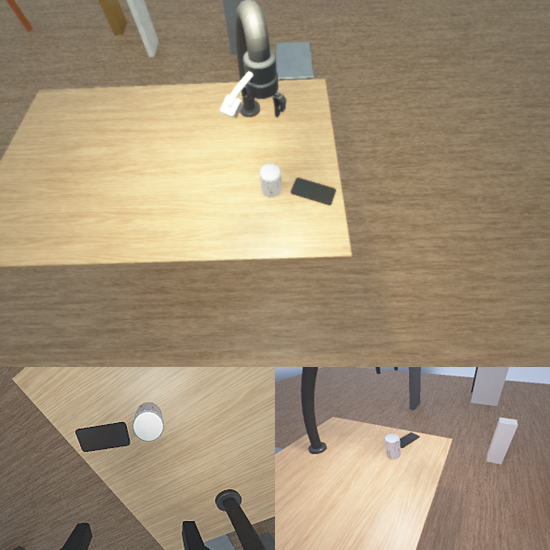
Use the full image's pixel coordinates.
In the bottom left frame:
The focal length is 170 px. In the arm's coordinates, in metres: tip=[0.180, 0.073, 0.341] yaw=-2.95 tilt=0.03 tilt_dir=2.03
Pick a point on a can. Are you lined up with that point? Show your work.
Can: at (148, 422)
Where the gripper would land: (146, 423)
Error right in the picture ≈ 0.005 m
Error up in the picture ≈ 0.001 m
Picture right, in the arm's axes = (cos(yaw), sin(yaw)) = (cos(-2.95), sin(-2.95)) = (-0.982, -0.190)
Picture up, in the arm's axes = (-sin(yaw), cos(yaw)) = (0.190, -0.982)
Move = error right * picture right + error up * picture up = 0.005 * (-0.982, -0.190) + 0.001 * (0.190, -0.982) = (-0.005, -0.002) m
Goal = tip + move = (0.180, 0.073) + (-0.005, -0.002) = (0.175, 0.071) m
Distance to move = sqrt((-0.005)^2 + (-0.002)^2) = 0.005 m
Lined up (within 0.02 m)? 0.005 < 0.02, so yes
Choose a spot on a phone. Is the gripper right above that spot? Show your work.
Phone: at (103, 437)
Where the gripper would land: (146, 423)
Error right in the picture ≈ -0.135 m
Error up in the picture ≈ -0.066 m
Picture right, in the arm's axes = (cos(yaw), sin(yaw)) = (cos(-2.95), sin(-2.95)) = (-0.982, -0.190)
Picture up, in the arm's axes = (-sin(yaw), cos(yaw)) = (0.190, -0.982)
Move = error right * picture right + error up * picture up = -0.135 * (-0.982, -0.190) + (-0.066) * (0.190, -0.982) = (0.120, 0.090) m
Goal = tip + move = (0.180, 0.073) + (0.120, 0.090) = (0.300, 0.163) m
Distance to move = sqrt(0.120^2 + 0.090^2) = 0.150 m
Lined up (within 0.02 m)? 0.150 >= 0.02, so no
